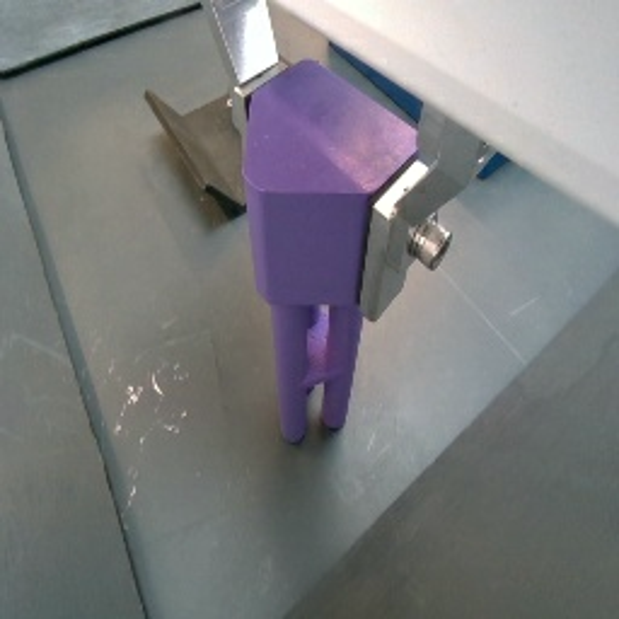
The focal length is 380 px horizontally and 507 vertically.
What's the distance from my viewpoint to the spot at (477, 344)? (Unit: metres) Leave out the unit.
0.26
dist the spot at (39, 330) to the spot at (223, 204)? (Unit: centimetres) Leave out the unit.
15
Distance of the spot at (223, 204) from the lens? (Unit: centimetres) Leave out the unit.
32
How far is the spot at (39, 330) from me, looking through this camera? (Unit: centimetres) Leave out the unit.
24
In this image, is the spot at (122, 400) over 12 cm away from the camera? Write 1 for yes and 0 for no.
1
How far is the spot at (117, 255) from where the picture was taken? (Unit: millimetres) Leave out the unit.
299
